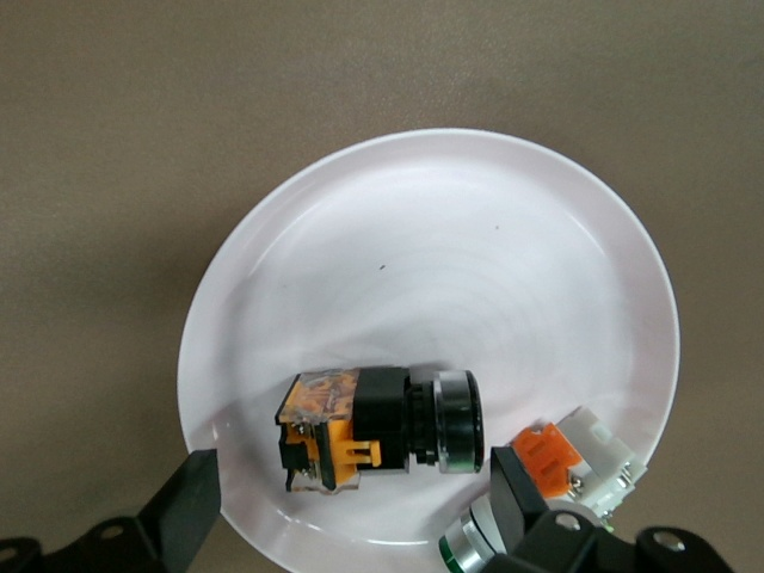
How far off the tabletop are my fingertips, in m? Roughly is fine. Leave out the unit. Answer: 0.02
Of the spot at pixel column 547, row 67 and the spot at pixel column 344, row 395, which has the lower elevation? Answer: spot at pixel column 547, row 67
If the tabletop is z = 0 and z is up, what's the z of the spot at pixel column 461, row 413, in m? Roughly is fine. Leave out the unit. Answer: 0.04
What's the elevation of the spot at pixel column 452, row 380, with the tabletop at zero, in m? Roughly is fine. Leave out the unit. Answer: 0.03
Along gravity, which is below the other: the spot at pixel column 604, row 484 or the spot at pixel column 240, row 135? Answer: spot at pixel column 240, row 135
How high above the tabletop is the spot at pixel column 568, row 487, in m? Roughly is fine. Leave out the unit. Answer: 0.03
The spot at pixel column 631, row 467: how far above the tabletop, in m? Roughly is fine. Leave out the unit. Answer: 0.03
